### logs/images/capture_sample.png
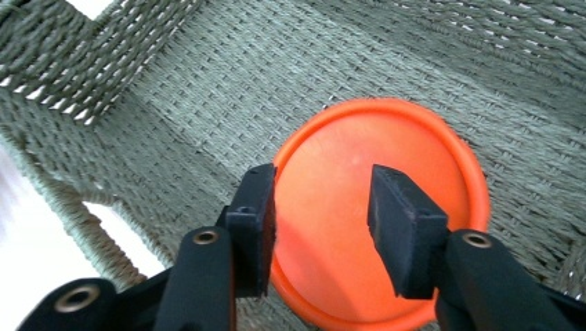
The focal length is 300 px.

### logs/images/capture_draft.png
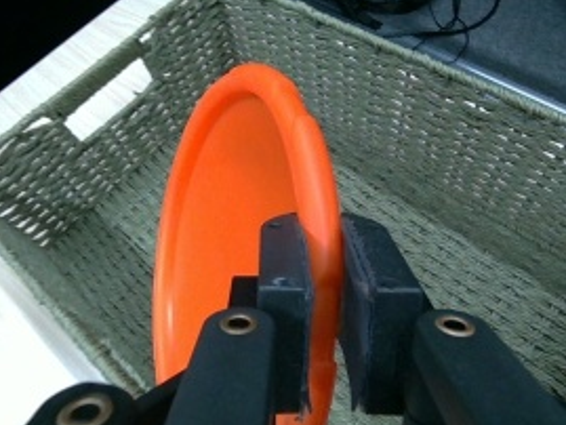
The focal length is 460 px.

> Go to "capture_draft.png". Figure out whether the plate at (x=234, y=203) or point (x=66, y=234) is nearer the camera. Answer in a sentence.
Of point (x=66, y=234) and the plate at (x=234, y=203), the camera is closer to the plate at (x=234, y=203).
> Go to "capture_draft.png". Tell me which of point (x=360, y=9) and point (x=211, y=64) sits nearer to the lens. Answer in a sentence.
Checking point (x=360, y=9) against point (x=211, y=64), the one with less depth is point (x=211, y=64).
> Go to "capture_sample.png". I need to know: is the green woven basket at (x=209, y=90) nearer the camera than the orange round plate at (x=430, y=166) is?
No.
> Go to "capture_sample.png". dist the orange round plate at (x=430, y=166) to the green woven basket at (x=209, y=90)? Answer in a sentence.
A straight line from the orange round plate at (x=430, y=166) to the green woven basket at (x=209, y=90) would be 0.20 metres long.
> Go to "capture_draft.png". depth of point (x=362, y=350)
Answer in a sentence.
Seen from the camera, point (x=362, y=350) lies at a depth of 0.08 metres.
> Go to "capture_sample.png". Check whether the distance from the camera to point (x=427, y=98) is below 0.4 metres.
Yes.
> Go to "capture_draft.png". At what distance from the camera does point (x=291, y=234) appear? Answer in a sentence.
Point (x=291, y=234) appears at a camera distance of 0.09 metres.
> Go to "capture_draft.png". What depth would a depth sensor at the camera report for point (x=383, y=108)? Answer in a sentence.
In camera coordinates, point (x=383, y=108) has a depth of 0.35 metres.
